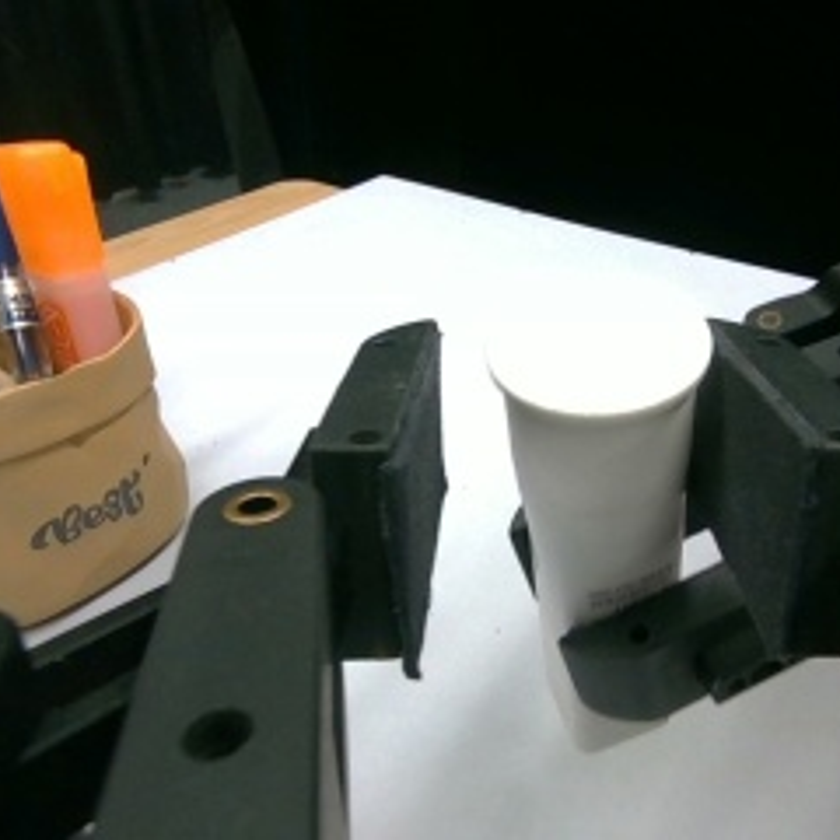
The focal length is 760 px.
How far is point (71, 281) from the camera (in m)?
0.219
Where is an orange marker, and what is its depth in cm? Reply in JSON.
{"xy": [36, 166], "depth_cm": 20.8}
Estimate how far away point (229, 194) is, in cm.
237.9
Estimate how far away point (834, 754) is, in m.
0.203
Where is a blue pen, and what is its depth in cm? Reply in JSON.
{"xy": [12, 295], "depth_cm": 22.9}
